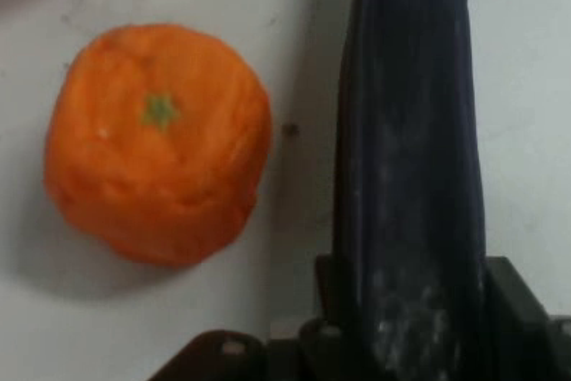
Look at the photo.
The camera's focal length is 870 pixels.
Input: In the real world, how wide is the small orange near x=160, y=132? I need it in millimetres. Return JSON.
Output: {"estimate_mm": 55}
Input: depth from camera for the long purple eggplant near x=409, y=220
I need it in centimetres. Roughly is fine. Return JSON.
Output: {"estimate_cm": 18}
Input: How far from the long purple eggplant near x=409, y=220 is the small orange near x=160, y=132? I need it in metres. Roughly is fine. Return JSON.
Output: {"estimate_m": 0.06}
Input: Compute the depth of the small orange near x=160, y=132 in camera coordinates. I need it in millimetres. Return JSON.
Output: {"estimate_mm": 206}
